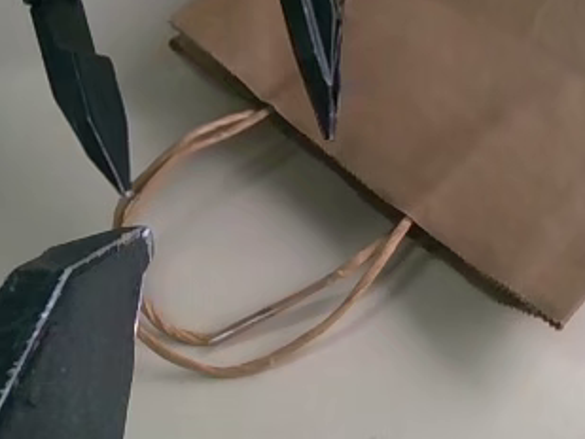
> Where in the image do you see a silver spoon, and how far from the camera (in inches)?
not visible
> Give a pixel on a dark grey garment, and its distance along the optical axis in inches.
not in the image
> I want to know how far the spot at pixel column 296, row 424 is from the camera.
9.4 inches
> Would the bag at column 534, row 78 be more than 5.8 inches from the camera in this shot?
yes
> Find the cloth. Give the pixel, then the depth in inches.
not found
